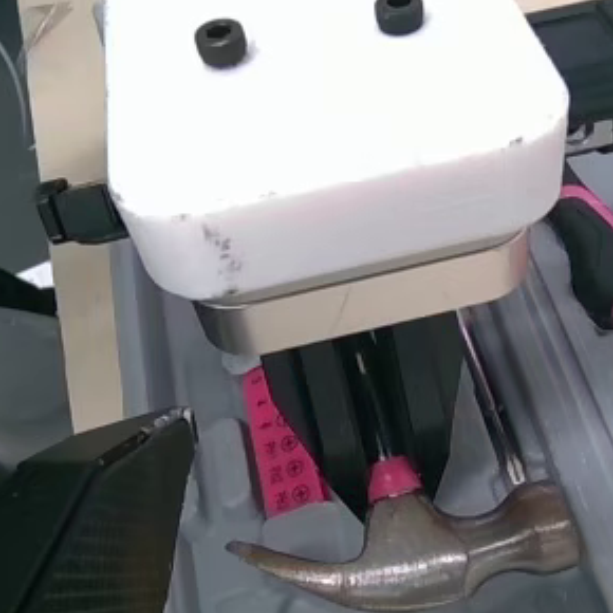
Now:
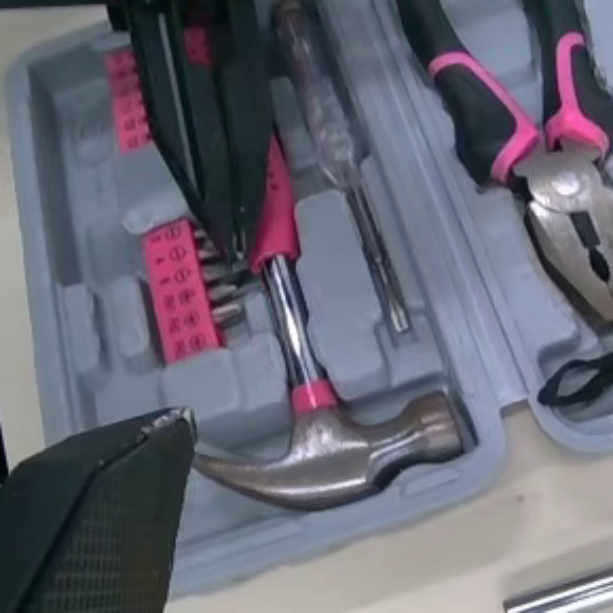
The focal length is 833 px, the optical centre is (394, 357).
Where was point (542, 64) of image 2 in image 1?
out of view
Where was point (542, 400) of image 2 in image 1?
out of view
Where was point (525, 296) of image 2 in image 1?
out of view
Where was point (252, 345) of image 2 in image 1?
hidden
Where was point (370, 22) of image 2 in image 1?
hidden
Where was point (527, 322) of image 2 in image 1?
out of view
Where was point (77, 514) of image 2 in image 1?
on the gripper
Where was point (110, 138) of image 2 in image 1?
hidden
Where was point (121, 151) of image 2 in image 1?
hidden
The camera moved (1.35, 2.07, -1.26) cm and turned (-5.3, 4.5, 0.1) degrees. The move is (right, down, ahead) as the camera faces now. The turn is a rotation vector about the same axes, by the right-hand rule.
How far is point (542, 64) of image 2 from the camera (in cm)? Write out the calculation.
Same point in image 1: out of view, so can't triangulate
Depth ≈ 25.7 cm
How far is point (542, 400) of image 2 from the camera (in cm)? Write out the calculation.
Same point in image 1: out of view, so can't triangulate
Depth ≈ 21.5 cm
